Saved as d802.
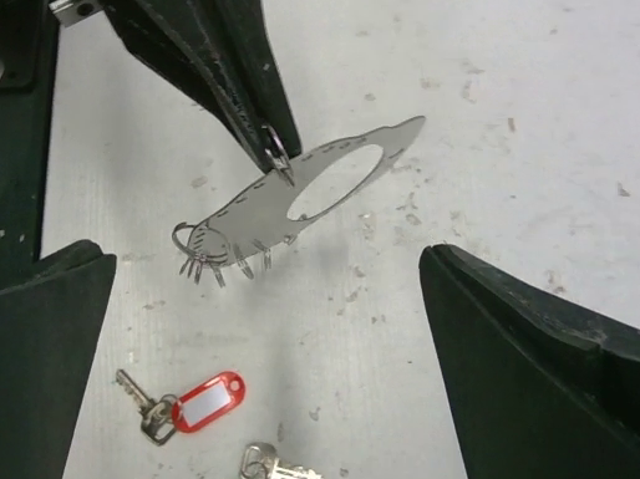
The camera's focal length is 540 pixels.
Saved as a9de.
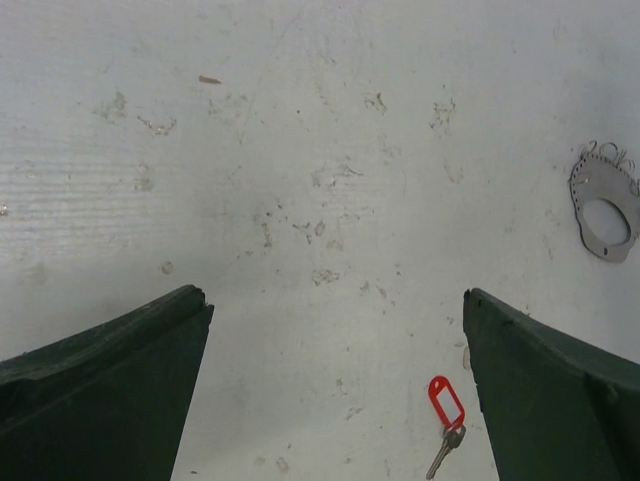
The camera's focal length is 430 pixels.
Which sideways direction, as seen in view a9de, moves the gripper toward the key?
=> right
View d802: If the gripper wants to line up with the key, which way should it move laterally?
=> left
